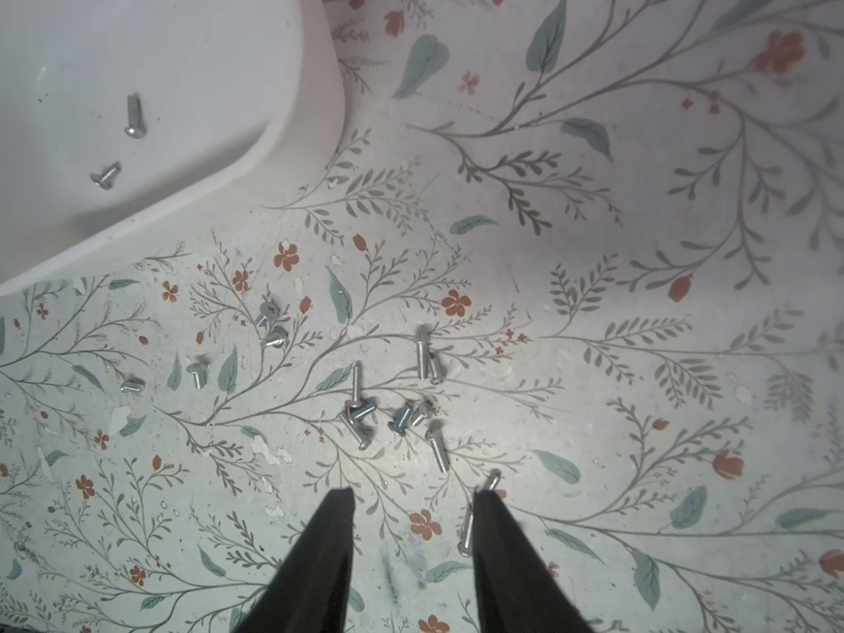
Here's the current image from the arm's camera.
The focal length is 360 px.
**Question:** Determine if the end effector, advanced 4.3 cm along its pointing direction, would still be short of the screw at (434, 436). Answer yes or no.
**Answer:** Yes.

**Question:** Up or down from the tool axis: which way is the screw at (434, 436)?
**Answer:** Down.

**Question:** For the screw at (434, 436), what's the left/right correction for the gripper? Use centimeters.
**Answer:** Right by 1.2 cm.

